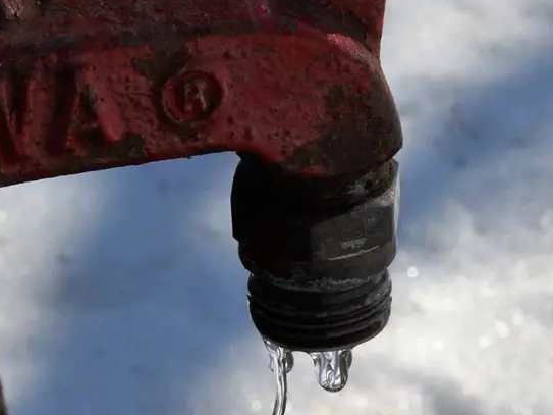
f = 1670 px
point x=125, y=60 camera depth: 30 cm
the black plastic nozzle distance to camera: 33 cm
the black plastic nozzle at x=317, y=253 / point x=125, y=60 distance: 6 cm
